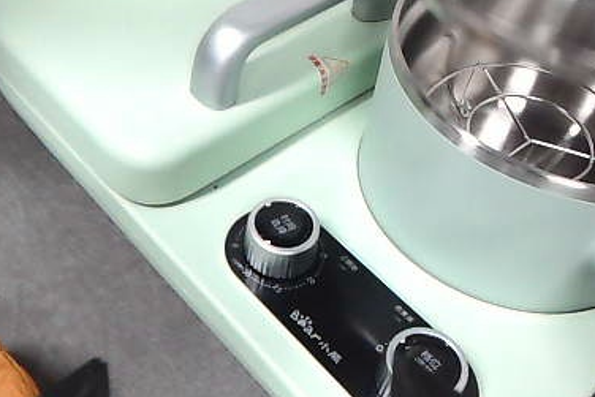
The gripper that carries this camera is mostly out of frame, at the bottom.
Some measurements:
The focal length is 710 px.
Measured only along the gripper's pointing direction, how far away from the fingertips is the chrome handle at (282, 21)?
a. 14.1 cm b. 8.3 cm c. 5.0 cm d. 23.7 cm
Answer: d
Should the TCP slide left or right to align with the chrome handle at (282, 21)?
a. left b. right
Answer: b
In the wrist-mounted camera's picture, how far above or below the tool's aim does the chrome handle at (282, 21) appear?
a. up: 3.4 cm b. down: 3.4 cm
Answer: a
